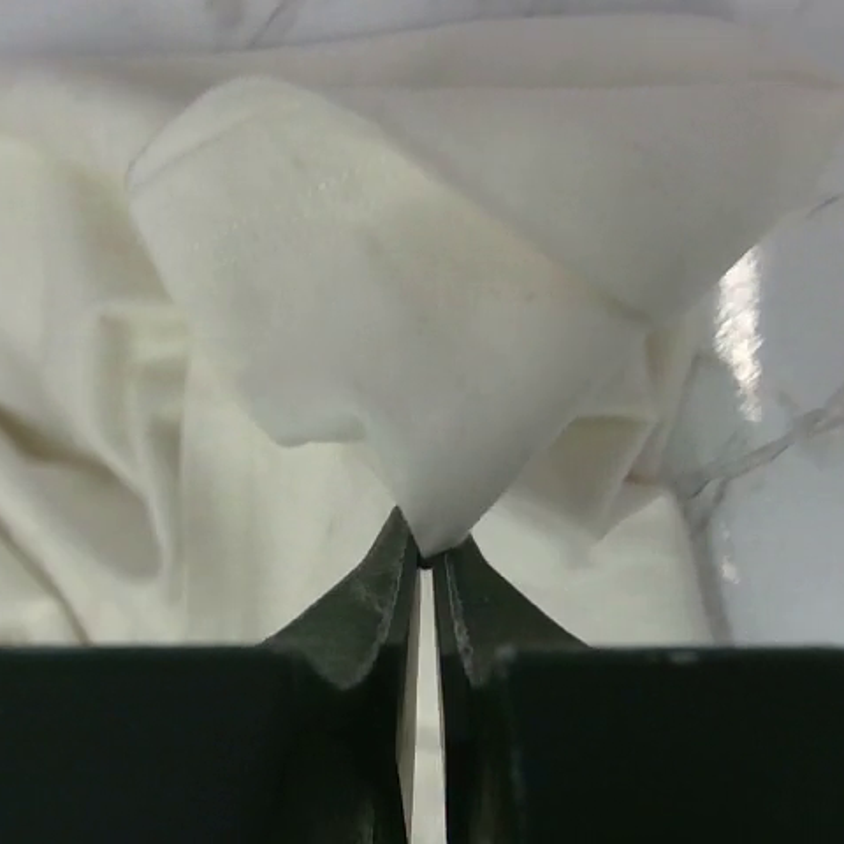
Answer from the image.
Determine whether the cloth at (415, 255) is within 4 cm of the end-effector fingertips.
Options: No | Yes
No
